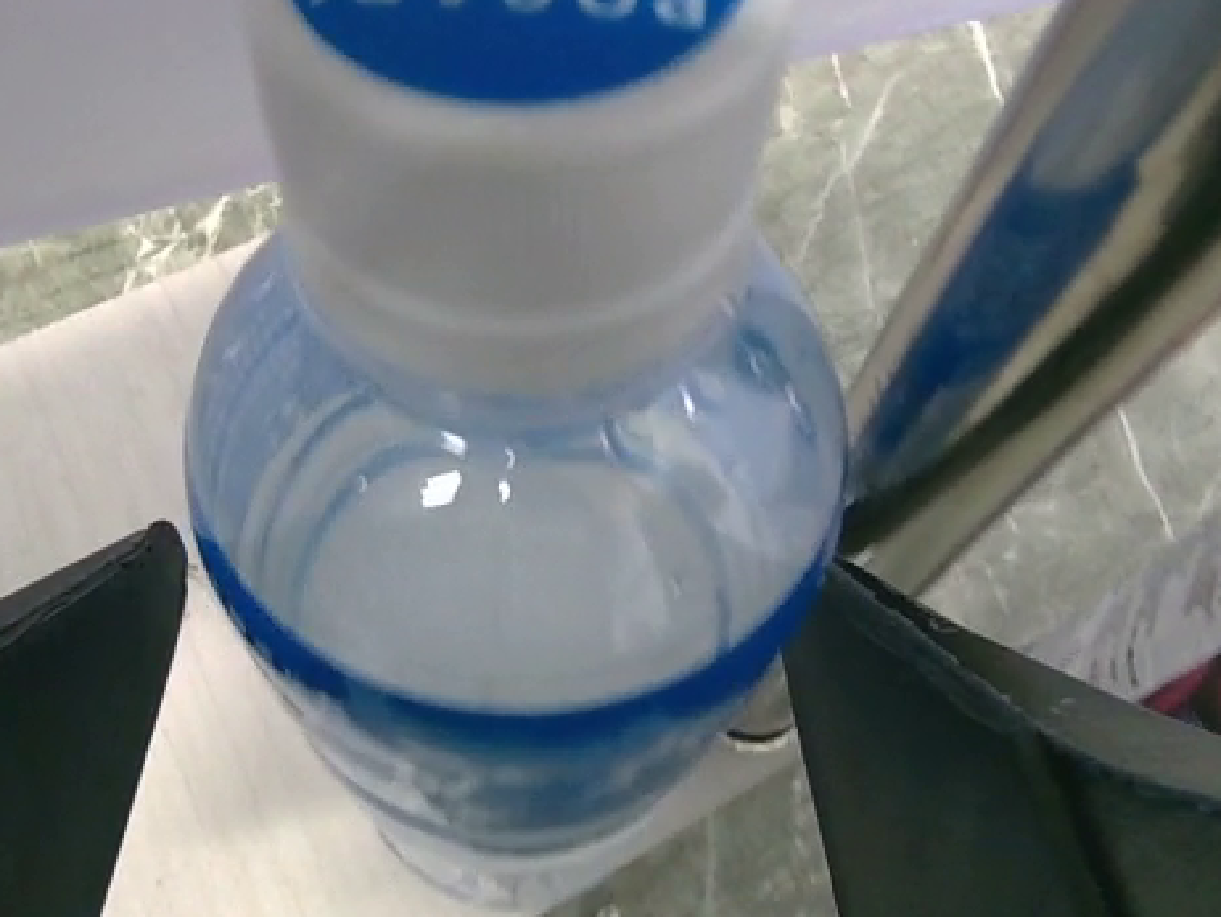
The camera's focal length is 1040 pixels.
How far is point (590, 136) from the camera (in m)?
0.048
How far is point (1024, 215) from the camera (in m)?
0.092
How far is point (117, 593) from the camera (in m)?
0.127
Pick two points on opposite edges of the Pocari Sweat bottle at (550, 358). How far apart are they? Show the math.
True size ≈ 5.5 cm
Edges: (221, 310), (838, 400)
Size in pixels = √((838 − 221)² + (400 − 310)²) = 624 px
